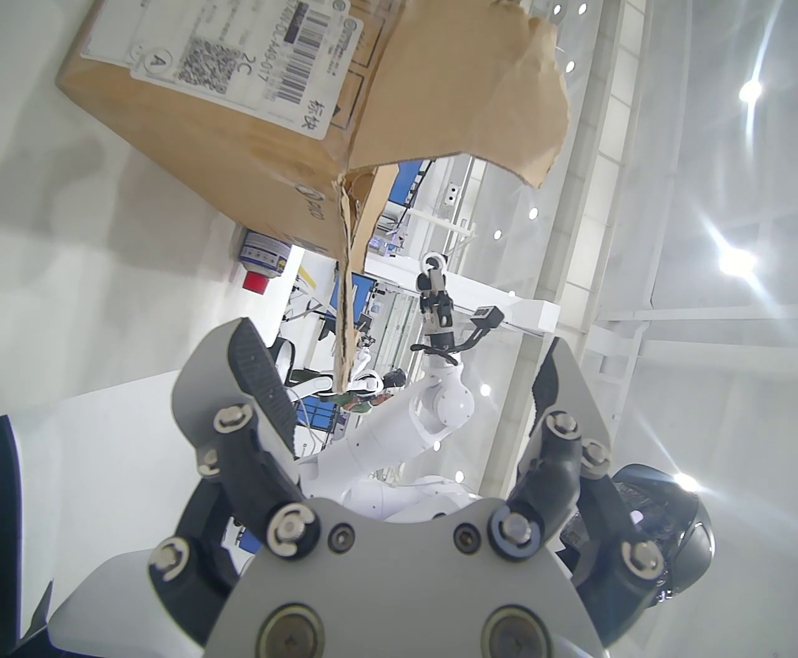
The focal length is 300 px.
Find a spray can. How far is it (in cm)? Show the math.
Position in the image: (264, 257)
Endpoints: (239, 256), (283, 271)
Size in pixels = sqrt((283 - 239)^2 + (271 - 256)^2) = 46 px
Actual size ≈ 6.6 cm
Distance = focal length * actual size / size in pixels = 300 * 6.6 / 46 = 43.0 cm
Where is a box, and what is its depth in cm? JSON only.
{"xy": [433, 78], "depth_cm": 13.0}
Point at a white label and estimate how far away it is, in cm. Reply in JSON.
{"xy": [270, 60], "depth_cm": 14.5}
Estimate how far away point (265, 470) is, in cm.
7.1
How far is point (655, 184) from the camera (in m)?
4.473
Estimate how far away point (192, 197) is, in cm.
28.2
